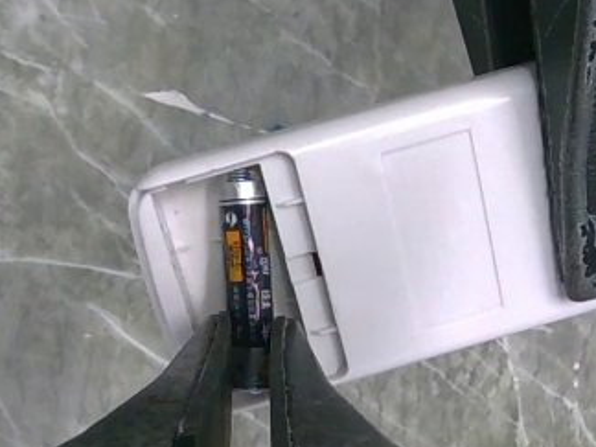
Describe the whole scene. A white plastic device lies with its battery compartment open on a grey, veined surface. Dark gripper fingers reach in from the bottom to a dark battery with an orange patch on its label. Another black object covers part of the device at the right.
Give an estimate of the distance between the remote control near x=447, y=223 and the surface at x=111, y=144. In inches, please. Round it. Digits only. 8
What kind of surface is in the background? It is a grey surface with pale, marble-like veins.
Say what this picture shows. A dark gripper is at a battery in the open compartment of a white plastic device.
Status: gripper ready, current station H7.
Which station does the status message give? Station H7
is the surface at x=552, y=378 more distant from the lens than the surface at x=376, y=208 Yes.
